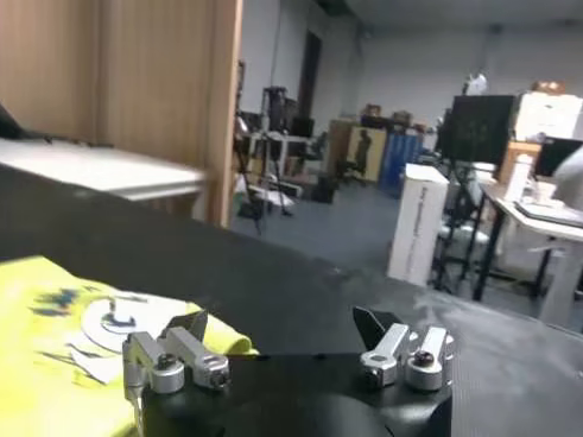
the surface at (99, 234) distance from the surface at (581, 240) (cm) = 121
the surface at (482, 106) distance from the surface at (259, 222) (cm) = 224
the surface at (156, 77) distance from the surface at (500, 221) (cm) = 175
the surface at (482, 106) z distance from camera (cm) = 198
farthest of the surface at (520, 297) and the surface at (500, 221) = surface at (520, 297)
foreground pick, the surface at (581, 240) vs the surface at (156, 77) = surface at (581, 240)
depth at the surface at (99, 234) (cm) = 57
